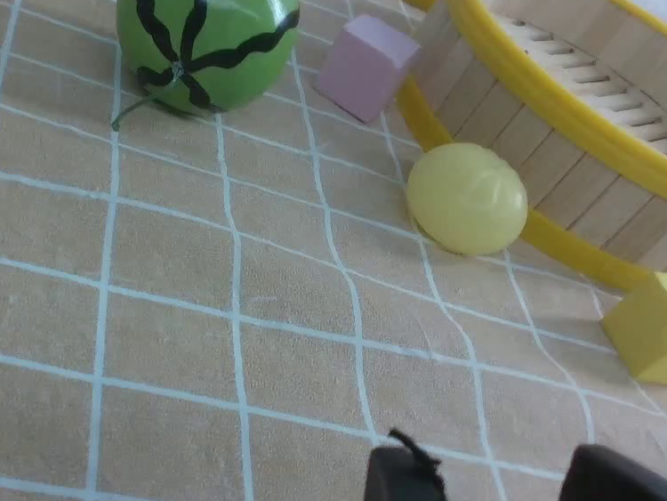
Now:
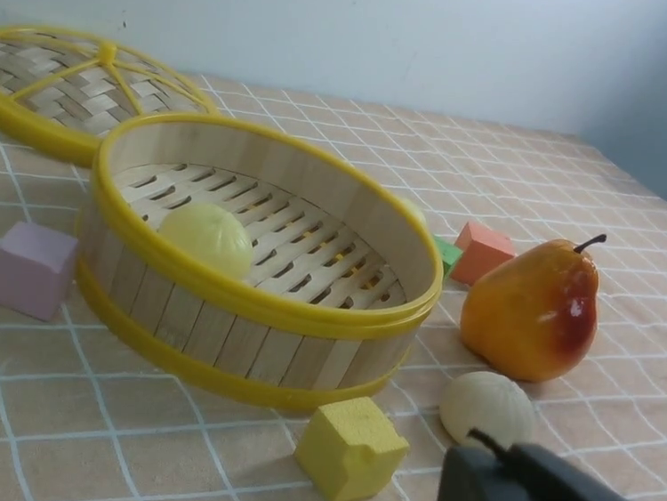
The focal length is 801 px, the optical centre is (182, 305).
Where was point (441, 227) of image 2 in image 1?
out of view
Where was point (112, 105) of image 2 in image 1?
out of view
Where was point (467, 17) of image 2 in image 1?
out of view
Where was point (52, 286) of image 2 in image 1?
[386, 84]
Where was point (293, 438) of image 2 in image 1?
[601, 308]
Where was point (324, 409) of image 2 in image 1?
[659, 275]
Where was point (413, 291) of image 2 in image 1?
out of view
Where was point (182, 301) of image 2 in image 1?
[526, 126]
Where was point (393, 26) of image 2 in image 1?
out of view
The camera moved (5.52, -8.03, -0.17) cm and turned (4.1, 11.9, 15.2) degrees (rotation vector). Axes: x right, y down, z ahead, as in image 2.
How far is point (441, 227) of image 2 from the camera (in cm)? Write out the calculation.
Same point in image 1: out of view, so can't triangulate
Estimated depth ~ 70.8 cm
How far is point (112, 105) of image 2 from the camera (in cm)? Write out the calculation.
Same point in image 1: out of view, so can't triangulate
Estimated depth ~ 60.3 cm
